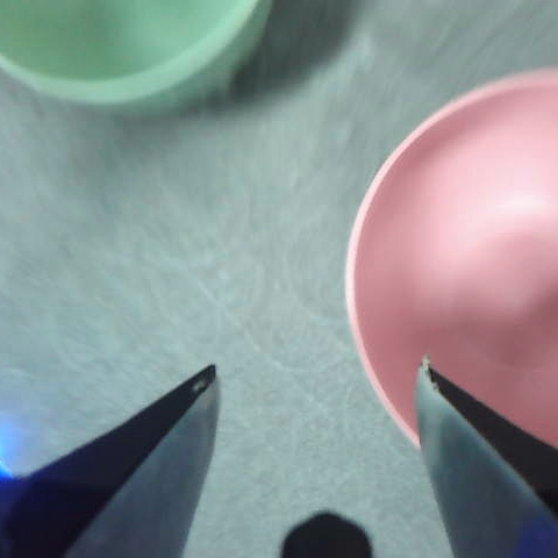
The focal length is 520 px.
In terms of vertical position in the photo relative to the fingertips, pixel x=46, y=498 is further down.
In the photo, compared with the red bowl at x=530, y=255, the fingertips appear lower.
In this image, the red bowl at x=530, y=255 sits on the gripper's right.
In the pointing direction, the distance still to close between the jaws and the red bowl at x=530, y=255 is 12.1 centimetres.
